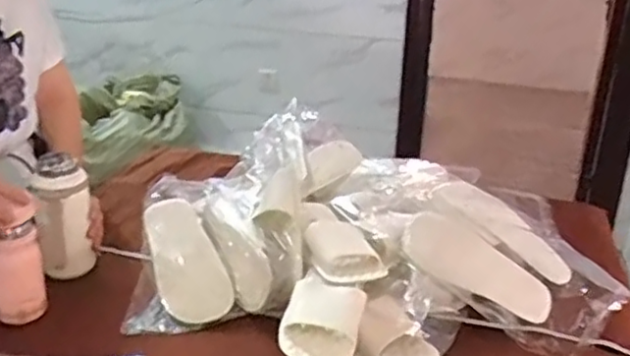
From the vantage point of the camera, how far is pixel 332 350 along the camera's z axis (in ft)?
2.66

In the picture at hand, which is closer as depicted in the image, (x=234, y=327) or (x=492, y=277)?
(x=234, y=327)

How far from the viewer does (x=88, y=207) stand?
100.6cm

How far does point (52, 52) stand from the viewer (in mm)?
1173

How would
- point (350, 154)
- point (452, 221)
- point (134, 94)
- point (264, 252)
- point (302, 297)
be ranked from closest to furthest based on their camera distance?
point (302, 297) < point (264, 252) < point (452, 221) < point (350, 154) < point (134, 94)

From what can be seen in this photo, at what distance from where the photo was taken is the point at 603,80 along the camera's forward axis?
2424 mm

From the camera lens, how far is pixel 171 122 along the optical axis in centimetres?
259.9

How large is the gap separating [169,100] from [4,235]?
1818 mm

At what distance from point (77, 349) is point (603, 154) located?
2261mm

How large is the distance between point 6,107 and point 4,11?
15.2 centimetres

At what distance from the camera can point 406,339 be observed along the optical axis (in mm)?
873

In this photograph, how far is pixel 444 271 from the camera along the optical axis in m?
1.03

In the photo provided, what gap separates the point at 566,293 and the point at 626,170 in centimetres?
186.0

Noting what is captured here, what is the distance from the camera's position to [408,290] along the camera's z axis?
923mm

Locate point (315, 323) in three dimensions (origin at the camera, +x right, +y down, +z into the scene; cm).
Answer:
(0.1, 18.1, 82.1)

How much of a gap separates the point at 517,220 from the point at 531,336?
0.20m

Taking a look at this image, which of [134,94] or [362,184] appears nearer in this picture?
[362,184]

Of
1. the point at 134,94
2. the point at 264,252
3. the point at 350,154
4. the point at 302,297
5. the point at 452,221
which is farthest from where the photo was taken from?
the point at 134,94

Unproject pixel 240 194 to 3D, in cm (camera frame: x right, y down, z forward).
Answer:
(-12.3, 2.7, 109.4)

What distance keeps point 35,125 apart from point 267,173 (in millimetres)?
393

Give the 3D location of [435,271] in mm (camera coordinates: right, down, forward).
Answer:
(189, 148, 1037)

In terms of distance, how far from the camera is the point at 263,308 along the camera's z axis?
93.4 centimetres

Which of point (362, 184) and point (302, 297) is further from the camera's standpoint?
point (362, 184)
